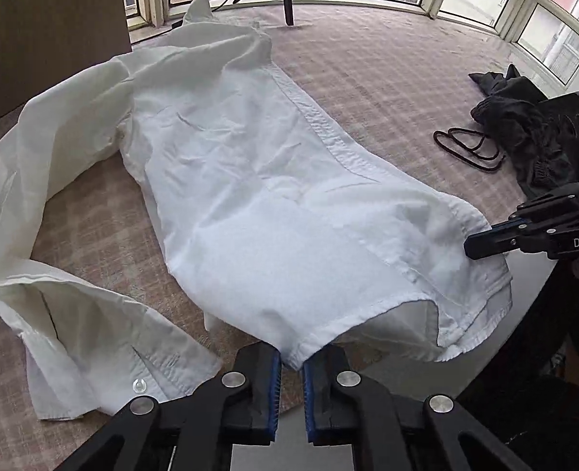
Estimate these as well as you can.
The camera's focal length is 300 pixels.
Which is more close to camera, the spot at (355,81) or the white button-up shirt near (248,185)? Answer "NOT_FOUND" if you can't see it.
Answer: the white button-up shirt near (248,185)
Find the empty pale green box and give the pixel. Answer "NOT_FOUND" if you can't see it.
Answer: NOT_FOUND
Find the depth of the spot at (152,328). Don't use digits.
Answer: eighteen centimetres
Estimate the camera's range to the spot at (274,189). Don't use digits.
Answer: twenty-six centimetres
